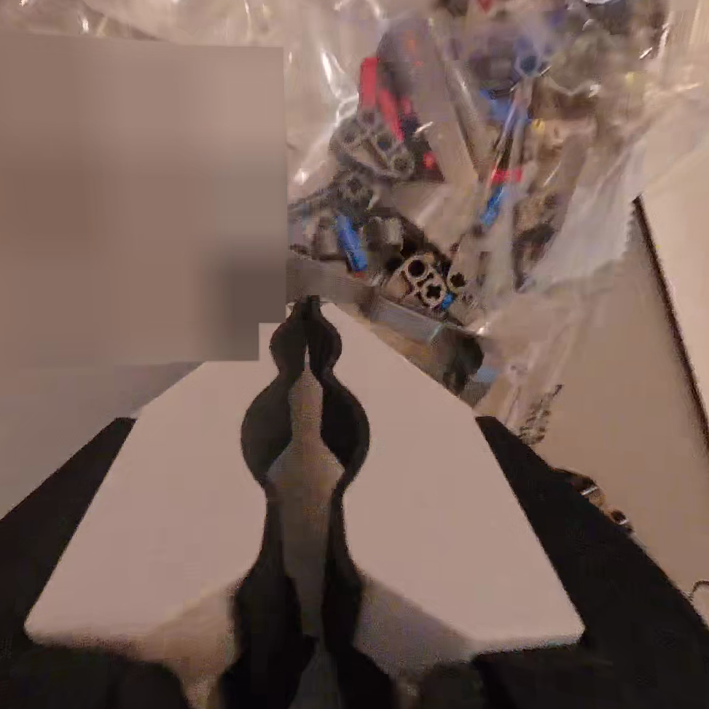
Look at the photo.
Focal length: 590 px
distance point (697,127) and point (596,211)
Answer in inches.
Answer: 2.0 in
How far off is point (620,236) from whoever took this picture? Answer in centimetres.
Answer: 19.5 cm
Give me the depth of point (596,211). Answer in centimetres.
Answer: 19.3 cm
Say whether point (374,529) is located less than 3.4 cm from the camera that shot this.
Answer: no
